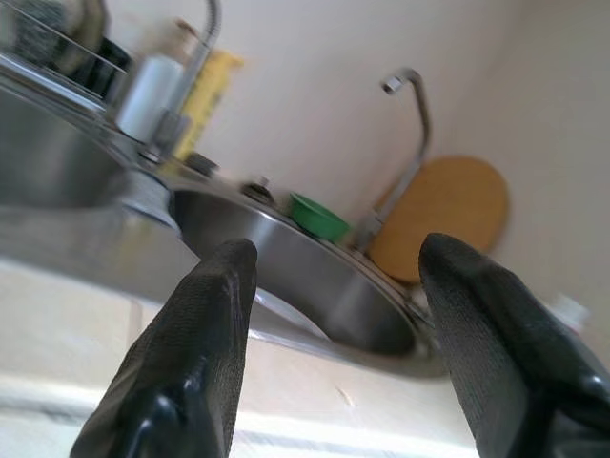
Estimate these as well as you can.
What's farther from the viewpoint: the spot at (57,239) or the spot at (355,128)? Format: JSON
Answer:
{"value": "spot at (355,128)"}
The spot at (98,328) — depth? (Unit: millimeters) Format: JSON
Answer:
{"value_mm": 176}
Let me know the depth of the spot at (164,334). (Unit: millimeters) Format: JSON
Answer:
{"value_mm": 62}
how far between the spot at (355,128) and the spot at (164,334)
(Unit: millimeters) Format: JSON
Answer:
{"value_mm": 764}
